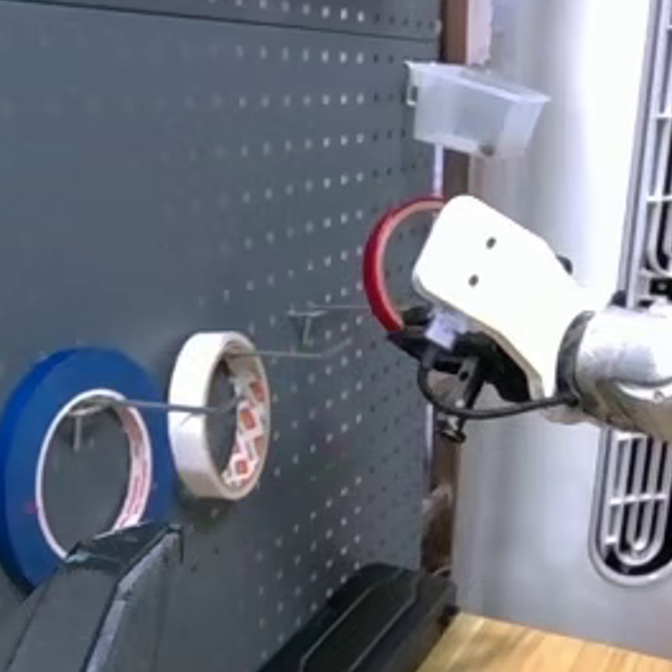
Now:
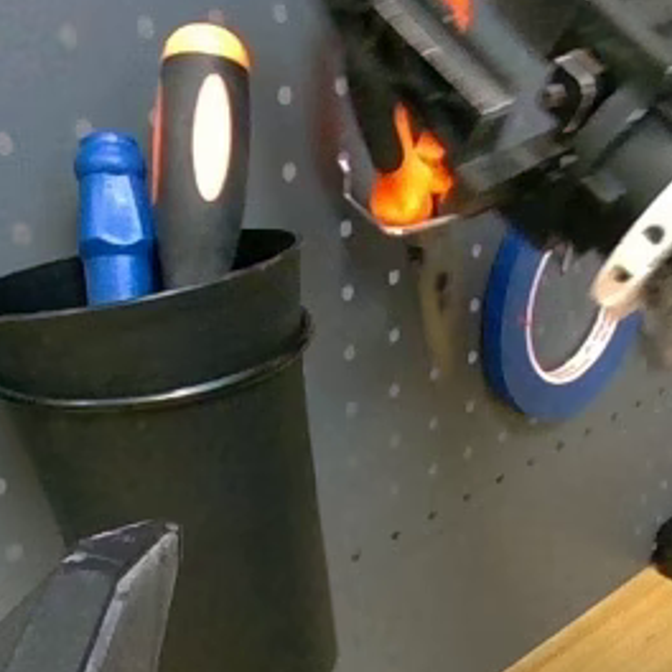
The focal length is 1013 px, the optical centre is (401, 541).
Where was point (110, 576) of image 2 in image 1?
on the gripper
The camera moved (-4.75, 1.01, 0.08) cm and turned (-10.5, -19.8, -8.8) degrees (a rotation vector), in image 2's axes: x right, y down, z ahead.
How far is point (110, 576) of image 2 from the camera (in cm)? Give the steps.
Match in image 1: it moves with the camera, so can't triangulate
Estimated depth ≈ 10.3 cm
